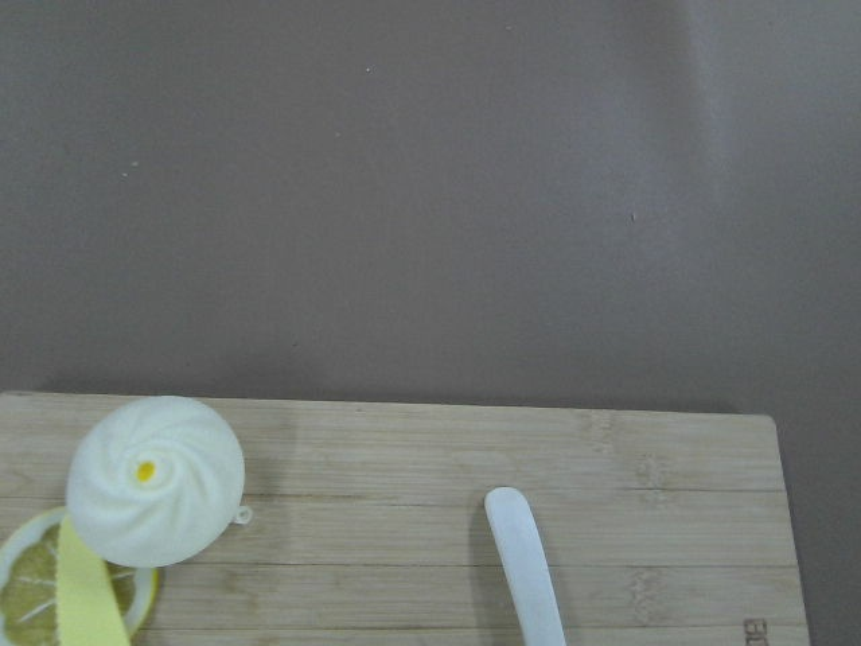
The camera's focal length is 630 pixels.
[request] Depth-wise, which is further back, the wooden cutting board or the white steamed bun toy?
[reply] The wooden cutting board.
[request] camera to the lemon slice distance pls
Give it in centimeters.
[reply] 22.5 centimeters.
